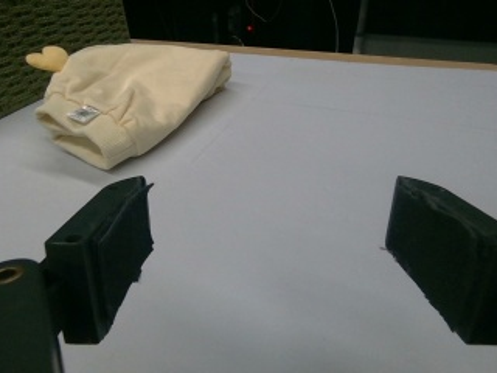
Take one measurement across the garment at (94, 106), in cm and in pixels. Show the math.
True size ≈ 13.7 cm
Edges: (39, 106), (196, 106)
Apparent size = 196 - 39 = 157 px
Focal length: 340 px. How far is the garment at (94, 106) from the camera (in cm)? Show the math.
Distance from the camera = focal length · true size / apparent size = 340 · 13.7 / 157 = 29.7 cm
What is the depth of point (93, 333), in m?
0.070
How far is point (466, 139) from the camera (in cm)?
29.0
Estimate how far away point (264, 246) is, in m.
0.211
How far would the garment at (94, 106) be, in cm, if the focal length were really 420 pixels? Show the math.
Distance from the camera = focal length · true size / apparent size = 420 · 13.7 / 157 = 36.6 cm
